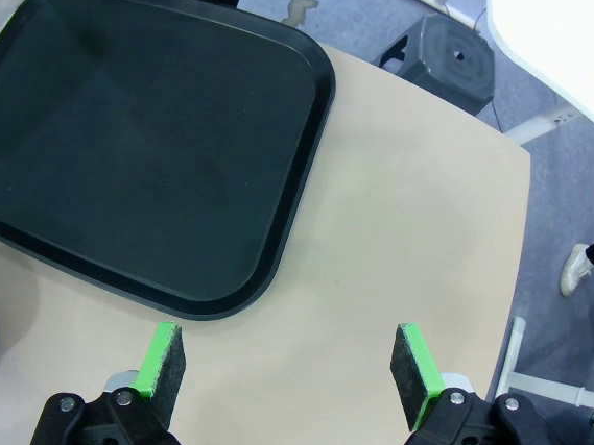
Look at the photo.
From where the camera sits, does the tray at <118, 139> lie nearer than the spot at <504, 202>? -> Yes
From this vantage point, how far off is the spot at <259, 435>? -> 277 mm
How far away from the viewer does the spot at <306, 5> sit? -> 1298 mm
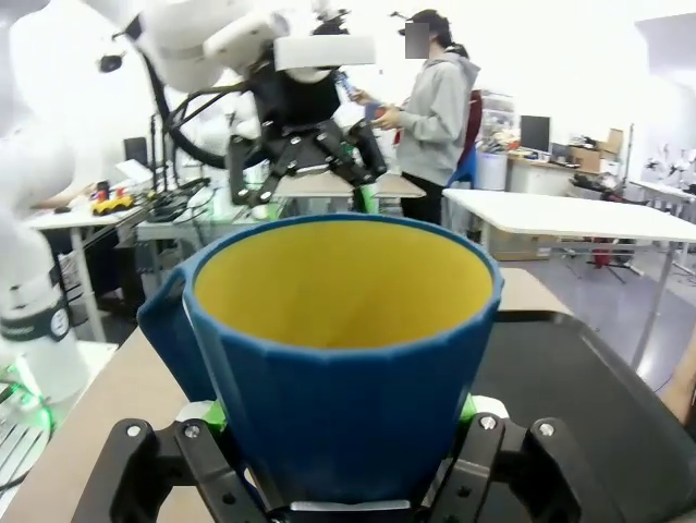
From where the camera sits, does the spot at <561, 493> lie nearer than the spot at <290, 262>? -> Yes
From this vantage point, how far off is the spot at <69, 368>? -> 482 mm
How far away from the viewer does the spot at <674, 197> sit? -> 3102 mm
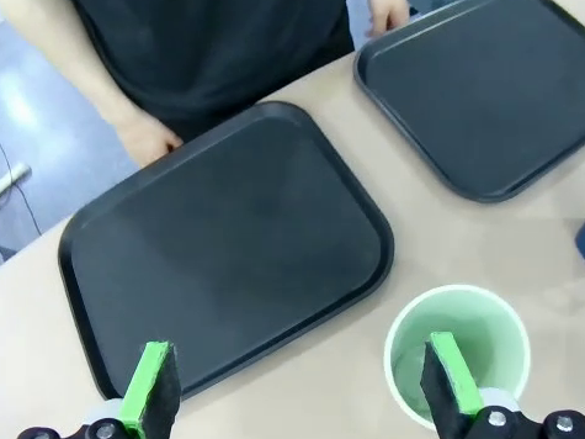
From where the camera sits, does the spot at <95, 186> lie nearer than the tumbler at <462, 310>? -> No
From this vantage point, how far off is the spot at <96, 237>? -> 500 mm
How far away from the viewer does the spot at <27, 74> sit? -> 2043 mm
